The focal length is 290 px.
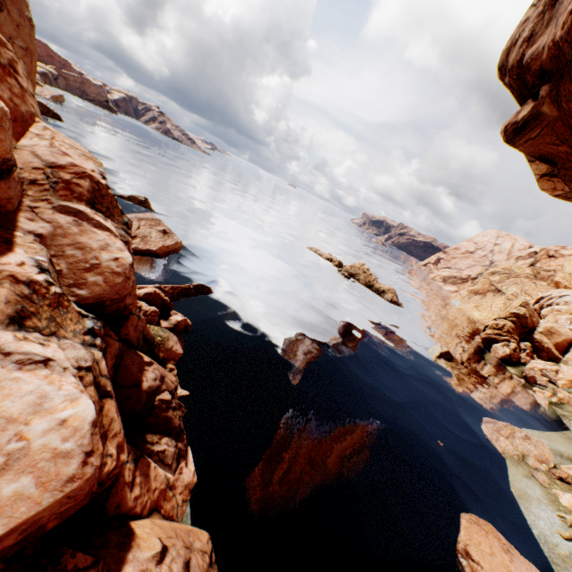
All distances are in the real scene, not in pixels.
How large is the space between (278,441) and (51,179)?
10.8m

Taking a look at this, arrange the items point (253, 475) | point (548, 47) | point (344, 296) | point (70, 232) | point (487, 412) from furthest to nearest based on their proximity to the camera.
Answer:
point (344, 296)
point (487, 412)
point (548, 47)
point (253, 475)
point (70, 232)

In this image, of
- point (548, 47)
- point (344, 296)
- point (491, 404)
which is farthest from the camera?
point (344, 296)

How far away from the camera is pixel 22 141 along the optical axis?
23.3 ft

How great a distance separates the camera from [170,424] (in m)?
8.55

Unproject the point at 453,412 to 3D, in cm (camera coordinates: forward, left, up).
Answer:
(1936, -1134, -856)

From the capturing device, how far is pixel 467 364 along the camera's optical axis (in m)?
30.6

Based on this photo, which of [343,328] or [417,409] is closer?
[417,409]

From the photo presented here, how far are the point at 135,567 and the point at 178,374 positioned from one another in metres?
7.00

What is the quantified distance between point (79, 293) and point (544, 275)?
3728 inches

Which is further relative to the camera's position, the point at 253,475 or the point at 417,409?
the point at 417,409

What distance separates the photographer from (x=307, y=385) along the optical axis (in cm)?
1473

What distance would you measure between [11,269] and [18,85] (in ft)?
20.4

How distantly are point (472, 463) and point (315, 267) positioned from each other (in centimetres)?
2659

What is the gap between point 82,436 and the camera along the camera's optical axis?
3.76m

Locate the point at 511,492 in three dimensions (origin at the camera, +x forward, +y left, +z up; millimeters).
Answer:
(14570, -11497, -10495)

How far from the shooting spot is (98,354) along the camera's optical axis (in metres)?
5.39

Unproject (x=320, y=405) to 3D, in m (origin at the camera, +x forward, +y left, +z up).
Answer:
(13.80, -1.66, -5.76)

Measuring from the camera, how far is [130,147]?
2295 inches

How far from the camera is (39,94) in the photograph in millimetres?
66188

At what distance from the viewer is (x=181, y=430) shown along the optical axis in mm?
8852

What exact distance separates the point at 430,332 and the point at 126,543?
36.9 meters

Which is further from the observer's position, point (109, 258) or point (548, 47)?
point (548, 47)
